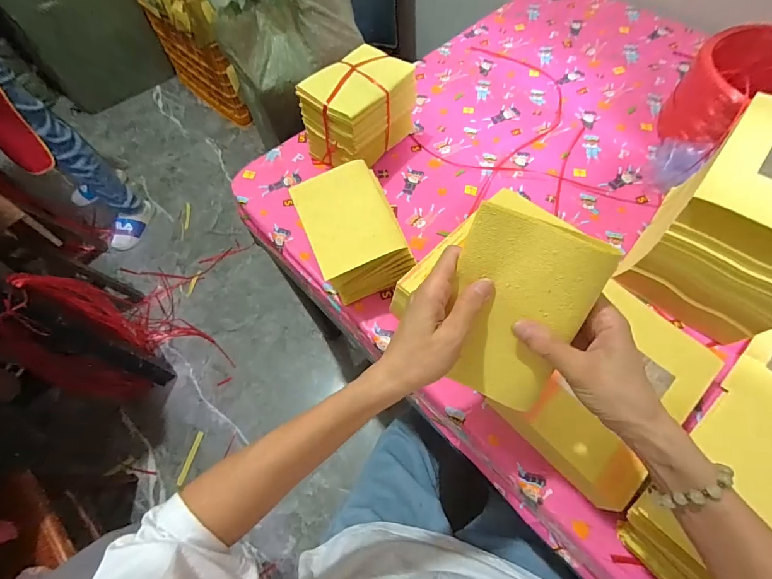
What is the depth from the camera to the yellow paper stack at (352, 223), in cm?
53.1
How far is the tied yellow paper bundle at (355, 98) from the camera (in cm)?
64.5
